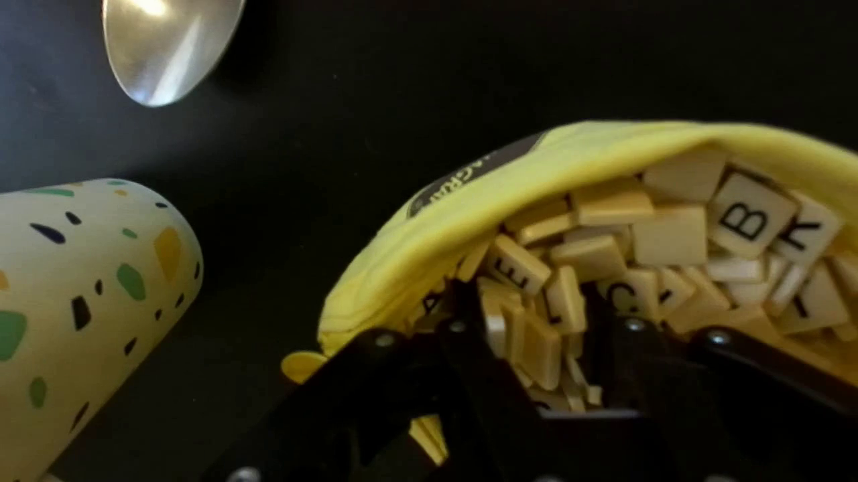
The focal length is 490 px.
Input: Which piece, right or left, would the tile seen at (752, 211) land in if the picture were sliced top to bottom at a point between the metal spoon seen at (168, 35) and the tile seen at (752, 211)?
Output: Right.
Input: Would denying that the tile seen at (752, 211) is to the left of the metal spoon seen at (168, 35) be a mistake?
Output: No.
